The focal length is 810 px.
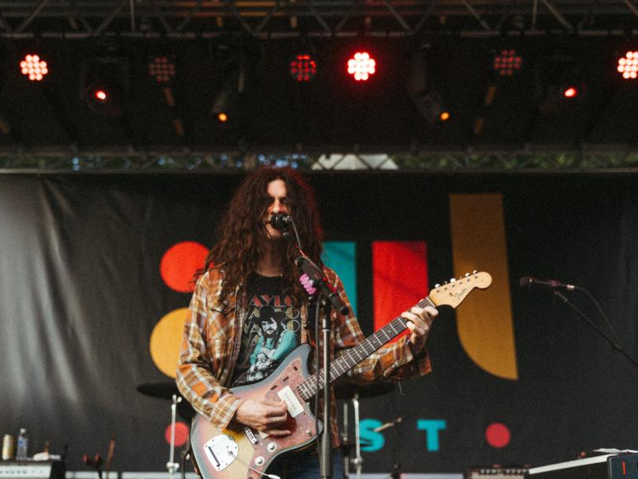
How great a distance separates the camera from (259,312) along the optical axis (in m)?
3.56

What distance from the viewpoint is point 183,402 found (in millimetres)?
5780

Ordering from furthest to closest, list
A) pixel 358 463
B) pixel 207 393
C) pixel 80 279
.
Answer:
pixel 80 279, pixel 358 463, pixel 207 393

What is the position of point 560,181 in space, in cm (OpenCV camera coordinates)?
(247, -59, 834)

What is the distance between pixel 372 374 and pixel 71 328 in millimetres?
5100

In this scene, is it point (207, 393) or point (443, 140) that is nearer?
point (207, 393)

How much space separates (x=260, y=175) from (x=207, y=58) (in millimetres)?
3214

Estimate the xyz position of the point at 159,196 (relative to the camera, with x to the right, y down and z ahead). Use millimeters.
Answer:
(-1632, -437, 8281)

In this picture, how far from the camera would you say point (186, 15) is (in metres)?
6.75

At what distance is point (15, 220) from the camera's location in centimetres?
817

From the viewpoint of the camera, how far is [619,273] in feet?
26.4

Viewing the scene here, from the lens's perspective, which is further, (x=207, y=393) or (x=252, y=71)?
(x=252, y=71)

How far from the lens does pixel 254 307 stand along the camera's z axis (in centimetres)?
358

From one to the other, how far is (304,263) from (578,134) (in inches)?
226

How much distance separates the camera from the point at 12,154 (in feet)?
26.7

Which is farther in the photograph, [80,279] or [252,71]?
[80,279]

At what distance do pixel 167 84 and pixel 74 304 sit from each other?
249cm

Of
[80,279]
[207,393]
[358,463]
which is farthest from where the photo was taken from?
[80,279]

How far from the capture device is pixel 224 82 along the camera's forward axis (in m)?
6.79

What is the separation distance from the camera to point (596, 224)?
27.0 ft

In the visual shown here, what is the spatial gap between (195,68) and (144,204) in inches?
68.6

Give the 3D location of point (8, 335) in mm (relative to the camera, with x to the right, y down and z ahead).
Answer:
(-3001, 925, 7778)

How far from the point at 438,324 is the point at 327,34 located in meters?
2.96
